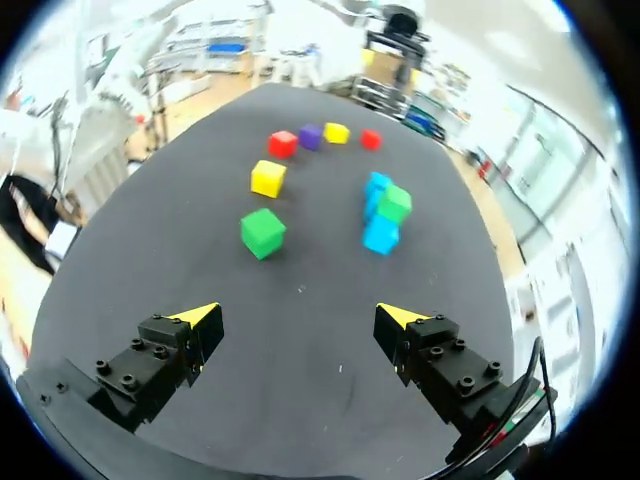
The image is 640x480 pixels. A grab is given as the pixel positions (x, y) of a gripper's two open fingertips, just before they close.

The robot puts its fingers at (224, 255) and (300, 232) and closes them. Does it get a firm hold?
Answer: Yes

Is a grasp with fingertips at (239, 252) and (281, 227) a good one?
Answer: Yes

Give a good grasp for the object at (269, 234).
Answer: [[222, 251], [293, 224]]

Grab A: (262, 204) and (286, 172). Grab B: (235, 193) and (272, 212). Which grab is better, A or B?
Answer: A

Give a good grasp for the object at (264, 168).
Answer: [[247, 178], [287, 190]]

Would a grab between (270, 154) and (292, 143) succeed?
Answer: Yes

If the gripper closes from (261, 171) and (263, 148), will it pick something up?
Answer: No

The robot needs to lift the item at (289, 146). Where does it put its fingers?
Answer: [[257, 146], [306, 151]]

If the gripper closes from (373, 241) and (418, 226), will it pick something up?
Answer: No

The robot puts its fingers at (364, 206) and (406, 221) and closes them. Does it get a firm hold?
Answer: Yes

